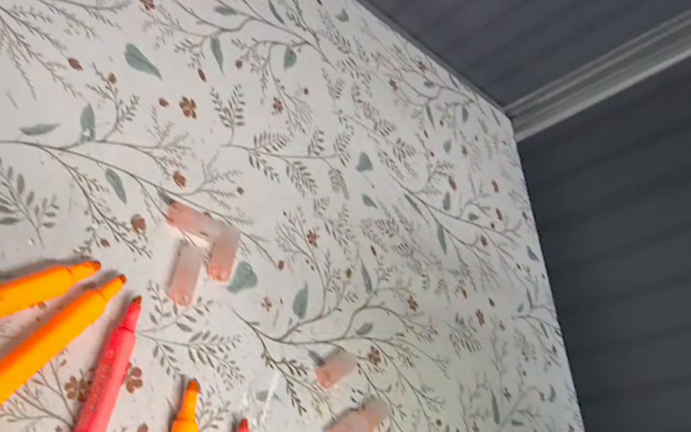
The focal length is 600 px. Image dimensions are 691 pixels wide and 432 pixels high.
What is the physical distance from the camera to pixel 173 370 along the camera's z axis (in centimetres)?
34.7

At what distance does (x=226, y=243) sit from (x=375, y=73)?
0.339m

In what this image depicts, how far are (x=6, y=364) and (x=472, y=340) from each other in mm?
495

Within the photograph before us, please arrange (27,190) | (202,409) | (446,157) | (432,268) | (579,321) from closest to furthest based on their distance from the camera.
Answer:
(27,190), (202,409), (432,268), (446,157), (579,321)

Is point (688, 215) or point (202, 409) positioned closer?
point (202, 409)

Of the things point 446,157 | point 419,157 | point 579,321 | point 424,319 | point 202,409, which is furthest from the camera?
point 579,321

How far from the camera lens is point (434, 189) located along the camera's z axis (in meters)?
0.710

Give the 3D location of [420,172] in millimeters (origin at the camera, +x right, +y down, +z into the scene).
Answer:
(73, -40, 699)

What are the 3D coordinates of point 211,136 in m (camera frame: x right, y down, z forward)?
(-0.102, -0.055, 0.450)

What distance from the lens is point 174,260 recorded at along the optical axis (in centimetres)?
37.7

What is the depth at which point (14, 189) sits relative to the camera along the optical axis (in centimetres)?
30.4

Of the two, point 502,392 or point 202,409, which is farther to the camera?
point 502,392

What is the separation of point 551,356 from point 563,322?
13.1cm

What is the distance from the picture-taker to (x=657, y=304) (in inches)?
33.94

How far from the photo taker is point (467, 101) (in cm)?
87.3

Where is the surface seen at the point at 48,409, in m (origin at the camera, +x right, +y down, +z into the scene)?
(-0.149, 0.091, 0.275)

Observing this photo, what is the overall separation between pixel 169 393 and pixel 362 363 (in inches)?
7.79

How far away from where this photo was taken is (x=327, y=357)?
0.466 metres

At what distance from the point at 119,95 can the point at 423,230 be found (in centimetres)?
36.1

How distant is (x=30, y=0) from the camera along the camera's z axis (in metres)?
0.359

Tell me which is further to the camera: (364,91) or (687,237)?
(687,237)

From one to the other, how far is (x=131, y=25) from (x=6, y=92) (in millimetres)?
125

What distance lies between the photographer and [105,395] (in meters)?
0.292
